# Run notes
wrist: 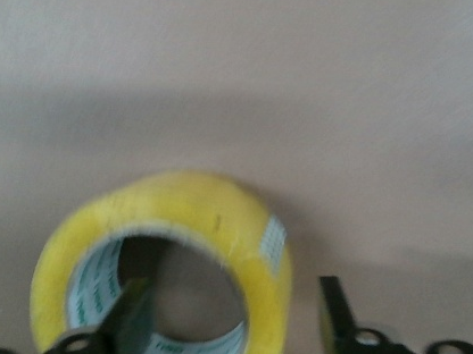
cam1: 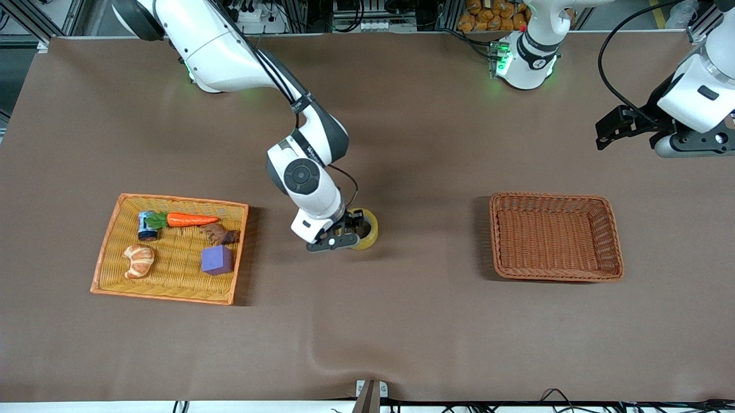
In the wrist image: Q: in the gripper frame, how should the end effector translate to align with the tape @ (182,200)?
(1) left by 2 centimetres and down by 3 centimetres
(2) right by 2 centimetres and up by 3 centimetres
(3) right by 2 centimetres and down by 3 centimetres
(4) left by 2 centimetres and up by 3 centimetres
4
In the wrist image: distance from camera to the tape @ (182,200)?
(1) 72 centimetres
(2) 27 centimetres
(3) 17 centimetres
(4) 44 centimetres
3
